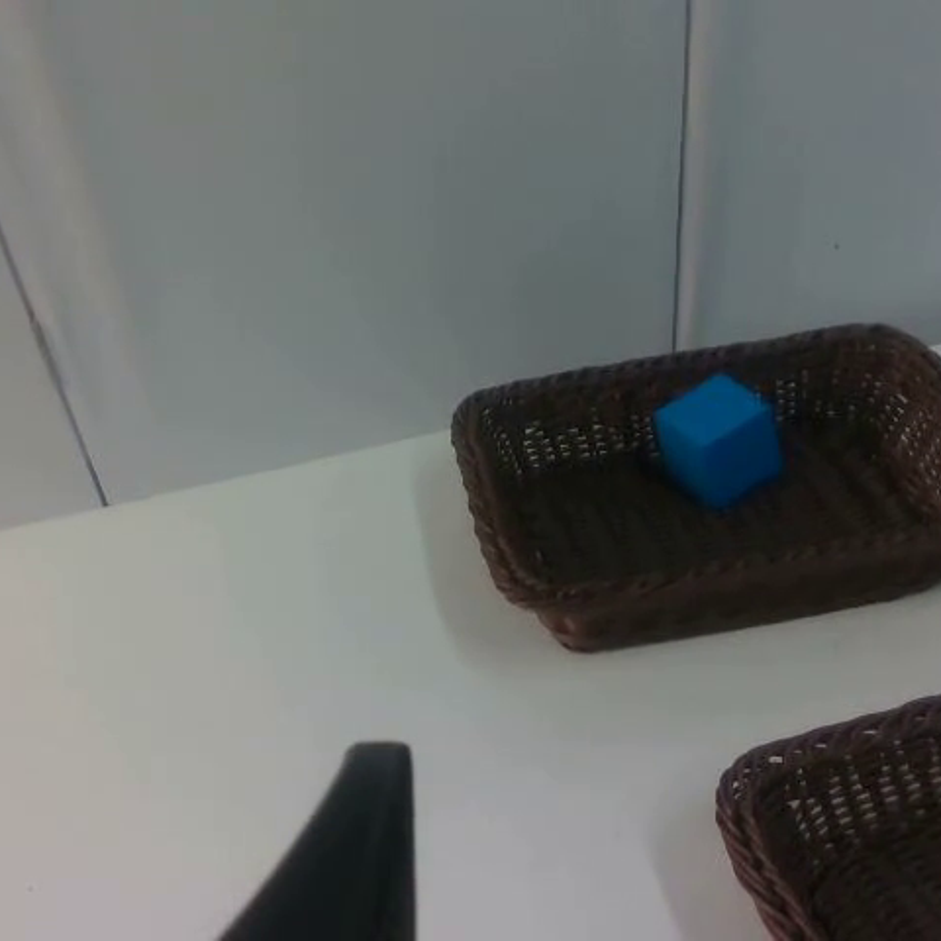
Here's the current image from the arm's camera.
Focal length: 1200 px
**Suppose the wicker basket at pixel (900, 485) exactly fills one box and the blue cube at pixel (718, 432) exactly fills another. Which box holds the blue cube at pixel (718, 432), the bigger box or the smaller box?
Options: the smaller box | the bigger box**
the smaller box

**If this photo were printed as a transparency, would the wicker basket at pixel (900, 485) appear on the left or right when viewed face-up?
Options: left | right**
right

